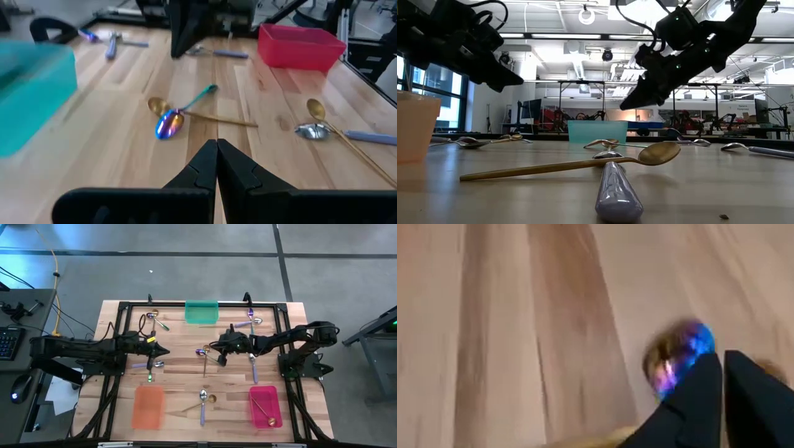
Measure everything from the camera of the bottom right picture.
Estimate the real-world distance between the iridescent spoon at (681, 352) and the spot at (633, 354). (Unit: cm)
3.1 centimeters
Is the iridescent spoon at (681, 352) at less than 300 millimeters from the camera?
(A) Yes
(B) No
(A) Yes
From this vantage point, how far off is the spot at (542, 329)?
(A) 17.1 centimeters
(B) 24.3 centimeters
(B) 24.3 centimeters
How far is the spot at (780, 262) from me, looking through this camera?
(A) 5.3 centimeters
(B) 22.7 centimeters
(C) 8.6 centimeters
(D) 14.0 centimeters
(B) 22.7 centimeters
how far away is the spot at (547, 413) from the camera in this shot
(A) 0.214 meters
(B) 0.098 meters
(A) 0.214 meters
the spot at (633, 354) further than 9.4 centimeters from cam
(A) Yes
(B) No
(A) Yes
